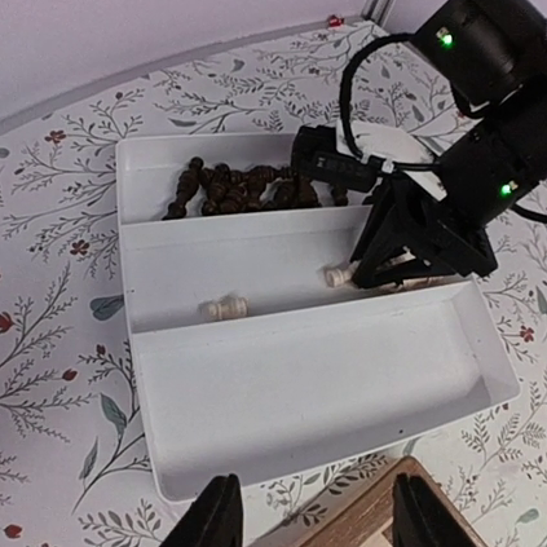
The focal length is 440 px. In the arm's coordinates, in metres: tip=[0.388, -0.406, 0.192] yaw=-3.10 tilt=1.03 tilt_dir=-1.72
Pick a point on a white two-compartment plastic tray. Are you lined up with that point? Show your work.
White two-compartment plastic tray: at (327, 375)
Where the gripper would land, going straight down: (229, 506)
Gap right in the picture: about 0.063 m
Gap up in the picture: about 0.093 m
Picture right, in the arm's axes = (cos(yaw), sin(yaw)) = (cos(-3.10), sin(-3.10)) = (-0.999, -0.042)
Picture up, in the arm's axes = (-sin(yaw), cos(yaw)) = (0.042, -0.999)
Move = gap right * picture right + gap up * picture up = 0.063 * (-0.999, -0.042) + 0.093 * (0.042, -0.999) = (-0.059, -0.096) m
Goal = tip + move = (0.388, -0.406) + (-0.059, -0.096) = (0.329, -0.502) m
Length of the move = sqrt((-0.059)^2 + (-0.096)^2) = 0.113 m
Lined up (within 0.02 m)? 0.113 >= 0.02, so no
